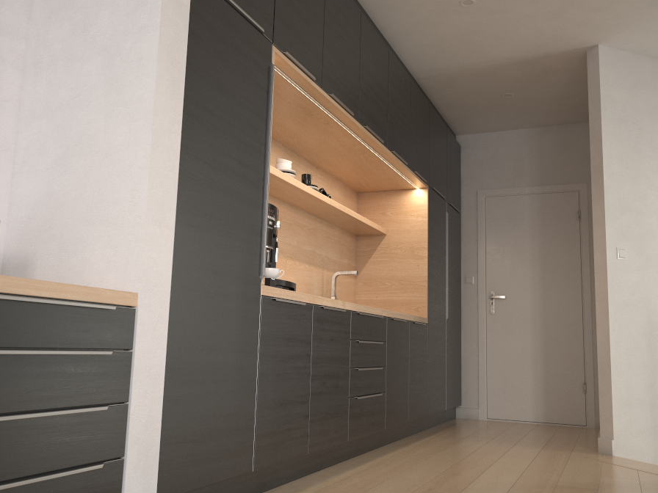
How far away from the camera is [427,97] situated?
543 centimetres

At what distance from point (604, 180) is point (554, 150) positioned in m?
1.80

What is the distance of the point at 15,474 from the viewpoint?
1539 millimetres

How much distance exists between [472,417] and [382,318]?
7.92ft

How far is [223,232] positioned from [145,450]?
0.82 meters

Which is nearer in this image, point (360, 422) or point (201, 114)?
point (201, 114)

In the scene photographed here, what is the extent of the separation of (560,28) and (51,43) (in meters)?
3.24

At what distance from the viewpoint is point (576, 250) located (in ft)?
19.1

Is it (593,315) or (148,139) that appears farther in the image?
(593,315)

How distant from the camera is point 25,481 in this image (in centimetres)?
155

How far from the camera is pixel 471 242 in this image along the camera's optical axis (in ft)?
20.4

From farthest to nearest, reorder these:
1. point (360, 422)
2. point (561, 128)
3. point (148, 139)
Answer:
1. point (561, 128)
2. point (360, 422)
3. point (148, 139)

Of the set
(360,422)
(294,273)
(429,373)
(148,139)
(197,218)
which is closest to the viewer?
(148,139)

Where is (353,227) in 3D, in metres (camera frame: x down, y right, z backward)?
(-0.14, 0.19, -4.99)

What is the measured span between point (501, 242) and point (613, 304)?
194 centimetres

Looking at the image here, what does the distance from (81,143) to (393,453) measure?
2.61 meters

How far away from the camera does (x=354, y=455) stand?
3665 mm

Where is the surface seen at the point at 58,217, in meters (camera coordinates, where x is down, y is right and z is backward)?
(-0.10, -0.90, -2.14)

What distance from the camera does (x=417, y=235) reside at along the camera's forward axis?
5.14 meters

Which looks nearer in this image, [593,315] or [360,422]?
[360,422]

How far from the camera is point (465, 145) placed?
20.9 feet

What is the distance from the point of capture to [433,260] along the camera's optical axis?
5248 mm

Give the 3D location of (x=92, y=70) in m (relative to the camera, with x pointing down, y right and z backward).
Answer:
(-0.59, -0.80, -2.18)
